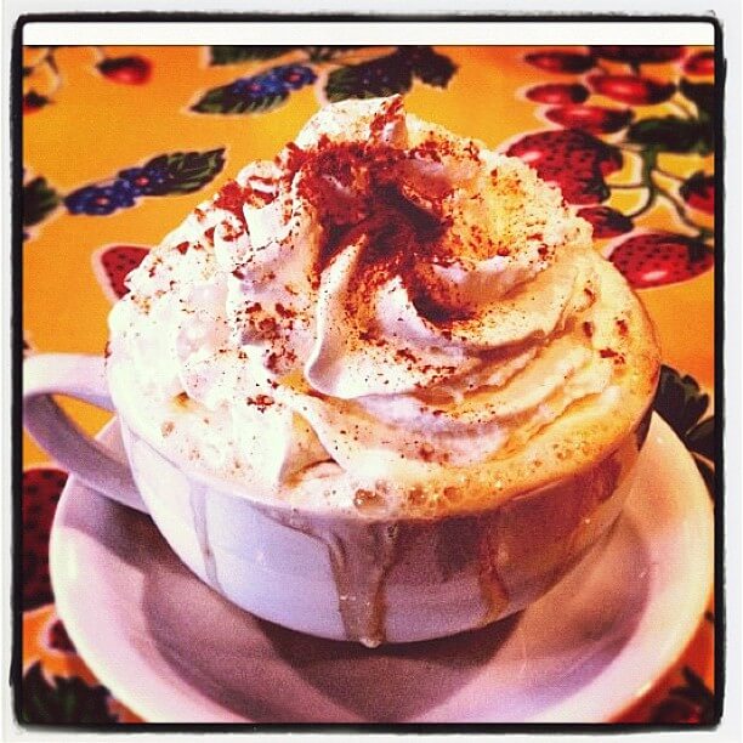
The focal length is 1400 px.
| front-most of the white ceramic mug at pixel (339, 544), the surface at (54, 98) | the white ceramic mug at pixel (339, 544) |
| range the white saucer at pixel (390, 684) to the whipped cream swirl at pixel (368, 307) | 3.5 in |
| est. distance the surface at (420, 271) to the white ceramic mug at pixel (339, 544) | 2.7 in |
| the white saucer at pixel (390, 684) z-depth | 12.8 in |
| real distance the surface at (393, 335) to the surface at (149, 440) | 2.3 in |
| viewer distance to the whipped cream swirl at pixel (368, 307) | 12.4 in |
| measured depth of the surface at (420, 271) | 12.5 in |
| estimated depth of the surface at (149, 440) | 11.7 in |
